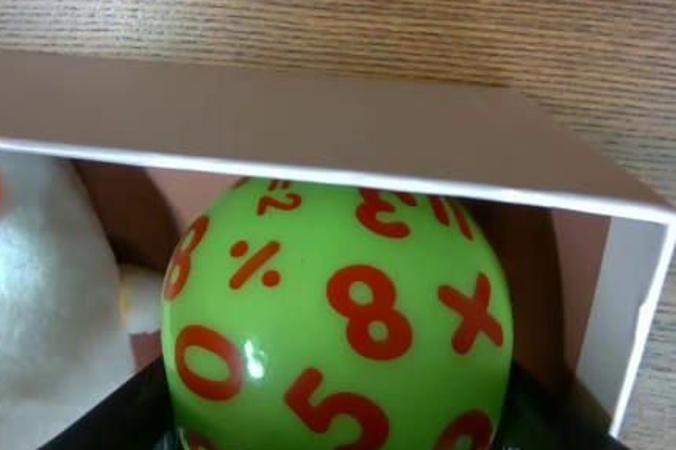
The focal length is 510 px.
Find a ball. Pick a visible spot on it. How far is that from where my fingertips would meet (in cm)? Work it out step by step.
Where the fingertips would meet: pixel (345, 371), depth ≈ 9.5 cm
Ball: pixel (336, 321), depth ≈ 6.9 cm
Ahead = object depth - fingertip depth = 6.9 - 9.5 = -2.6 cm
Right of the fingertips ≈ -0.1 cm
Down from the fingertips ≈ -1.6 cm
Total distance = sqrt(ahead^2 + right^2 + down^2) = sqrt((-2.6)^2 + (-0.1)^2 + (-1.6)^2) = 3.1 cm
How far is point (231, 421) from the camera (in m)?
0.069
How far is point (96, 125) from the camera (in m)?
0.079
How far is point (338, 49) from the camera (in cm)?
14.8
